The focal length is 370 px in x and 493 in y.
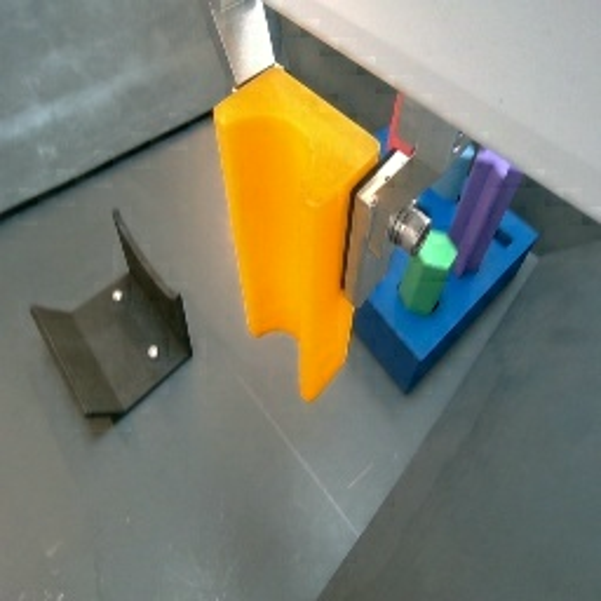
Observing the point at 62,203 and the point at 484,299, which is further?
the point at 62,203

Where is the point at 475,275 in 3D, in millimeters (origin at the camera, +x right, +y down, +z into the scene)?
(199, -20, 399)

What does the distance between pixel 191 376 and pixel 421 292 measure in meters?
0.237

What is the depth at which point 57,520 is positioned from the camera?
30.0 cm

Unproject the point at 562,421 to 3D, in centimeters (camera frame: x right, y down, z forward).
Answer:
(20.5, 6.9, 27.6)

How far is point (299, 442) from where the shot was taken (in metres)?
0.347

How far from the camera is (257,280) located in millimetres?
168

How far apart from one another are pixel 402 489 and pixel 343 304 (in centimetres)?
21.7

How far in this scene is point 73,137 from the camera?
503 millimetres

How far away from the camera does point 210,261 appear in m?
0.455

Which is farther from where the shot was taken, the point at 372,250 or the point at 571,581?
the point at 571,581

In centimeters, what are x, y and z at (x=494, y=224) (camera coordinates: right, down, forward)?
(19.8, -5.7, 36.0)

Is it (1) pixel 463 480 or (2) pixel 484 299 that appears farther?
(2) pixel 484 299

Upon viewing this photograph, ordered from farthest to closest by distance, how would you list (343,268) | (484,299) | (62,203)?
(62,203), (484,299), (343,268)

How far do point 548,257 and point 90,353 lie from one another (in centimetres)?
56.0

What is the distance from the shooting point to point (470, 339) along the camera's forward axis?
0.420 metres

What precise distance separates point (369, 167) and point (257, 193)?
0.150 feet

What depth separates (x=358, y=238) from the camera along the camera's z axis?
111 millimetres

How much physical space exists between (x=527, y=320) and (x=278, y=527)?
314 mm

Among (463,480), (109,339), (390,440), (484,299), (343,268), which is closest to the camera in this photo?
(343,268)

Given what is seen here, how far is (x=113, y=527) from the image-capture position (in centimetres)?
30.1

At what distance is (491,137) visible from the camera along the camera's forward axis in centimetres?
6.8

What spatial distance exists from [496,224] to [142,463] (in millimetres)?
379
